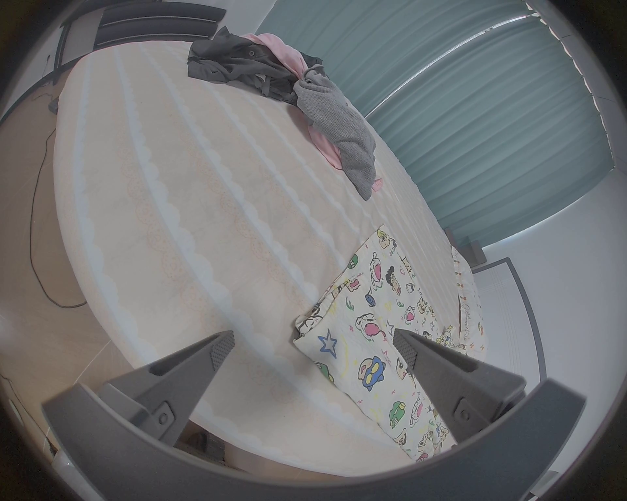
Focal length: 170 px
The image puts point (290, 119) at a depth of 12.9 inches.
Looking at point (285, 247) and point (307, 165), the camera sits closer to point (285, 247).
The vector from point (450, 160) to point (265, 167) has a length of 62.3 inches.
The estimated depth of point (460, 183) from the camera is 43.2 inches.
